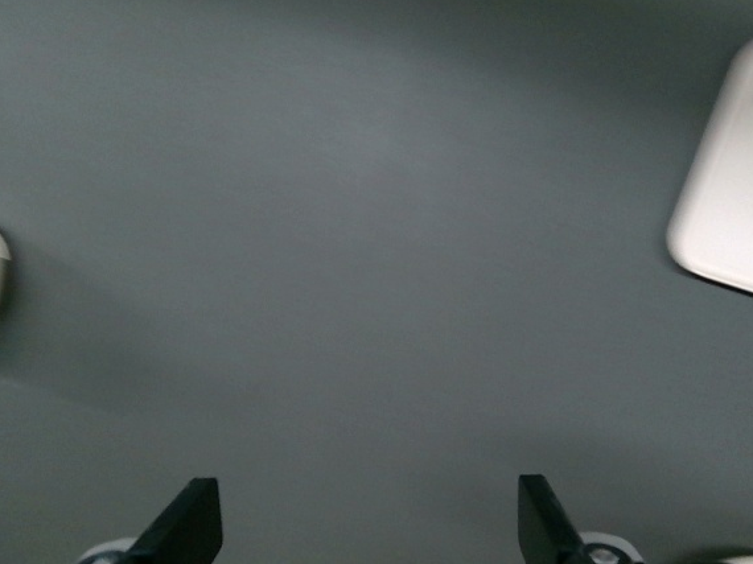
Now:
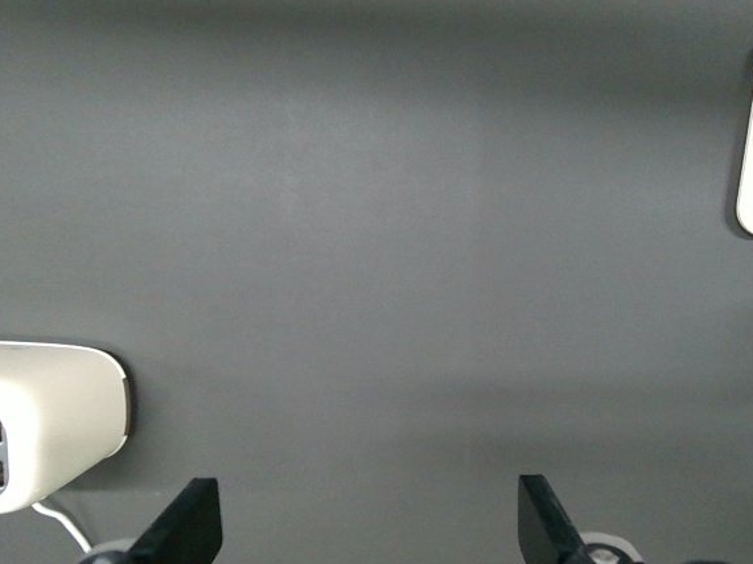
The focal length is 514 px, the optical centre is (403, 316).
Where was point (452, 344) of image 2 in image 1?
[321, 306]
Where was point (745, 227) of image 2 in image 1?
[674, 257]
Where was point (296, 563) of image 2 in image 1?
[121, 492]
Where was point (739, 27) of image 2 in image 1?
[723, 19]
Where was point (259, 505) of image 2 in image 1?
[100, 421]
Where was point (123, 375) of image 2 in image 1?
[7, 257]
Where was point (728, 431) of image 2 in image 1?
[607, 489]
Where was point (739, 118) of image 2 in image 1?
[699, 126]
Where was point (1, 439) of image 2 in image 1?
out of view
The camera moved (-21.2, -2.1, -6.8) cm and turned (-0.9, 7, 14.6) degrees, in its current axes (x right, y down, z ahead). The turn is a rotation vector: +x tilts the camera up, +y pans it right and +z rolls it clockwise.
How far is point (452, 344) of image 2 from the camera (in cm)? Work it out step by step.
Same point in image 1: (321, 306)
Lens distortion: small
Corrected for the turn = (321, 306) rotated by (0.9, -7, -14.6) degrees = (255, 327)
Shift in x = 255 - 452 = -197 px
Pixels from centre = 255 - 403 = -148 px
Depth = (focal length * move right - pixels from centre * move ahead) / shift = (514 * (-21.2) - (-148) * (-6.8)) / (-197) = (-10896.8 - 1006.4) / (-197) = -11903.2 / (-197) = 60.4 cm
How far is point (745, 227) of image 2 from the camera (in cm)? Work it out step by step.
Same point in image 1: (674, 257)
Lens distortion: small
Corrected for the turn = (674, 257) rotated by (0.9, -7, -14.6) degrees = (577, 197)
Shift in x = 577 - 745 = -168 px
Pixels from centre = 577 - 403 = 174 px
Depth = (focal length * move right - pixels from centre * move ahead) / shift = (514 * (-21.2) - 174 * (-6.8)) / (-168) = (-10896.8 - (-1183.2)) / (-168) = -9713.6 / (-168) = 57.8 cm
